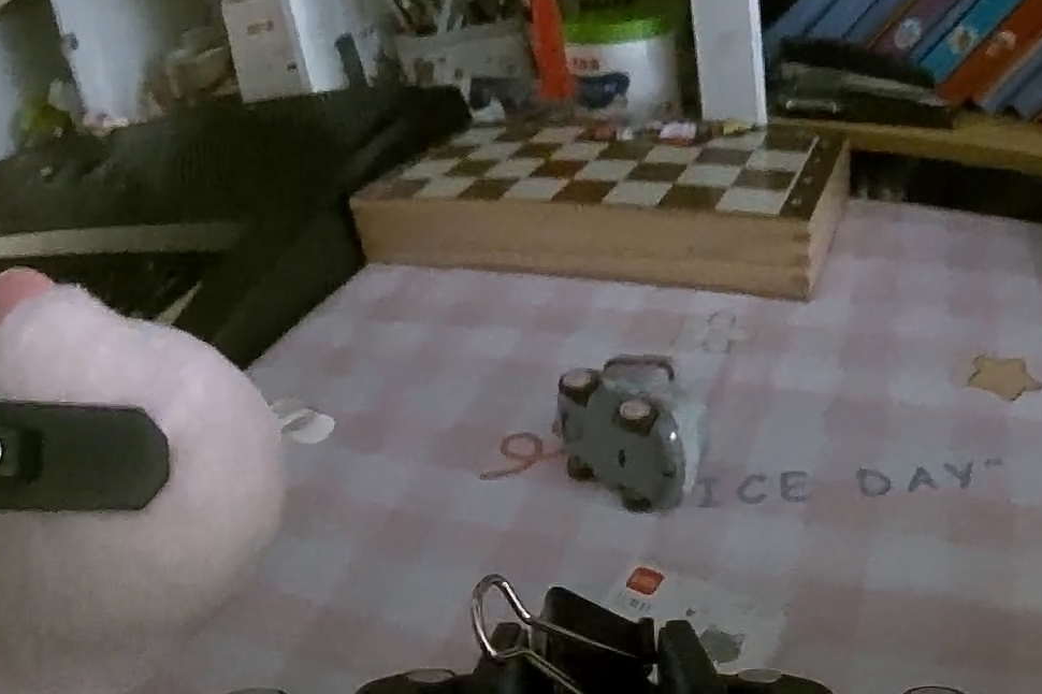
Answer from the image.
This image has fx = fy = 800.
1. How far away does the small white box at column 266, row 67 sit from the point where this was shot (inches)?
Roughly 27.6 inches
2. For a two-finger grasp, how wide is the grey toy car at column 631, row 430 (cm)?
Roughly 5.5 centimetres
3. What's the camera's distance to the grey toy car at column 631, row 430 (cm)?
Roughly 27.4 centimetres
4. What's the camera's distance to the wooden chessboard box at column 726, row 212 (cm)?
Roughly 37.8 centimetres
